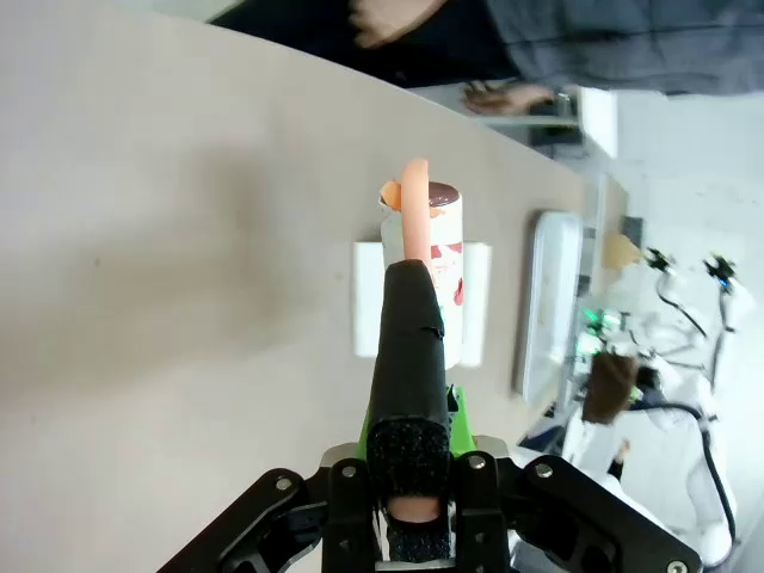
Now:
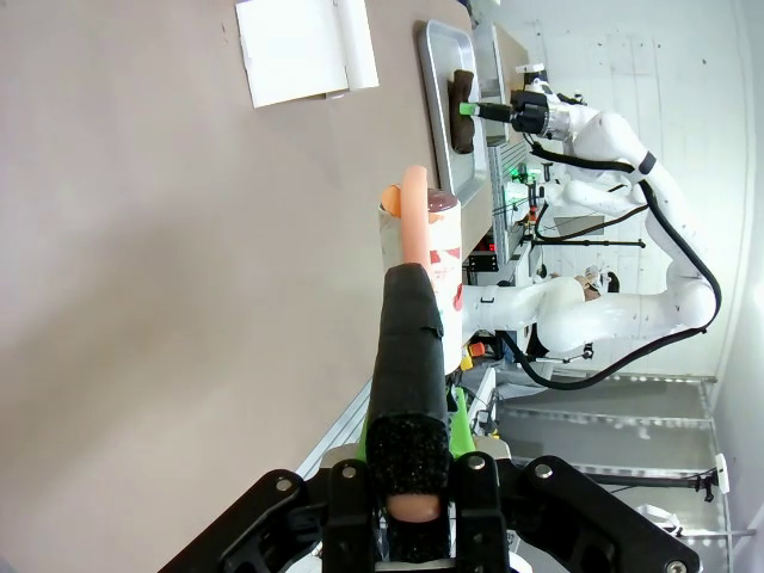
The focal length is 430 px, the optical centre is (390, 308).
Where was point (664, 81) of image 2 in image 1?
[753, 241]
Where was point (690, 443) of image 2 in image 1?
out of view
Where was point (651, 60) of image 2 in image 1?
[745, 217]
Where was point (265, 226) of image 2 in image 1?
hidden
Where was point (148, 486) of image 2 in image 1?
out of view
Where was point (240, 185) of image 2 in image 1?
[326, 429]
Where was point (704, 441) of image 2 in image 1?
out of view
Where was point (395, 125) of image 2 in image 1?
[486, 333]
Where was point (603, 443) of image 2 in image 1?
out of view
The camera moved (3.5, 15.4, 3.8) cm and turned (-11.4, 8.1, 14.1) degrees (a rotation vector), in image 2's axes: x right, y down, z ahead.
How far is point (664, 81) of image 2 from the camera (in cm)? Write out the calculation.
Same point in image 1: (753, 241)
Lens distortion: too large to triangulate
Estimated depth ≈ 306.9 cm
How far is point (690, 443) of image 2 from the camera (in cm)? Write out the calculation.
Same point in image 1: out of view, so can't triangulate
Estimated depth ≈ 336.6 cm
